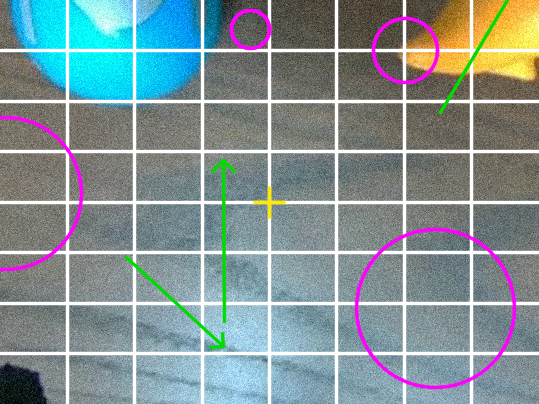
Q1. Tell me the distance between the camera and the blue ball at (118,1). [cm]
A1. 21.2

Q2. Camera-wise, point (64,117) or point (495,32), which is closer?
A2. point (495,32)

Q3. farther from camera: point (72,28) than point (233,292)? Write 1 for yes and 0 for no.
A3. 0

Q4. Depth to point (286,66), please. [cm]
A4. 26.8

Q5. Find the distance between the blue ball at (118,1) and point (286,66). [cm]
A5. 7.3

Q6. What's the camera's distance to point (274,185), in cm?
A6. 27.5

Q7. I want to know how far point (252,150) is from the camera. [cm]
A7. 27.4

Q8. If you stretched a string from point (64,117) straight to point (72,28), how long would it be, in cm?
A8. 6.7

